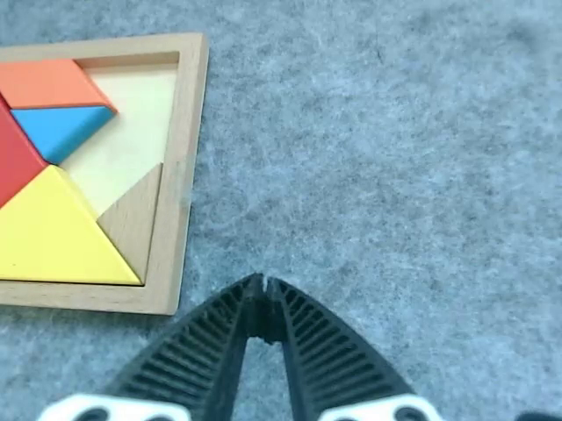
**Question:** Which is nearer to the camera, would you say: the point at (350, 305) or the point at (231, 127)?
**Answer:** Pretty sure it's the point at (350, 305).

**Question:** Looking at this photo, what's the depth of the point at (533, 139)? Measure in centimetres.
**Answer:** About 14.4 centimeters from the camera.

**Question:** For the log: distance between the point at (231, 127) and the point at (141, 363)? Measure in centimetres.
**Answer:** I get 10.5 centimeters.

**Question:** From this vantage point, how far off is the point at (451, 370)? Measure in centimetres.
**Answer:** The depth is 12.9 centimeters.

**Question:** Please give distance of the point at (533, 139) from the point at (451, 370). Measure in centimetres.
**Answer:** Around 8.7 centimeters.

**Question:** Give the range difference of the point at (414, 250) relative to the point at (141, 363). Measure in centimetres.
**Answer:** About 5.4 centimeters further away.

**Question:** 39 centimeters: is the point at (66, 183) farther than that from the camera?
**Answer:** no

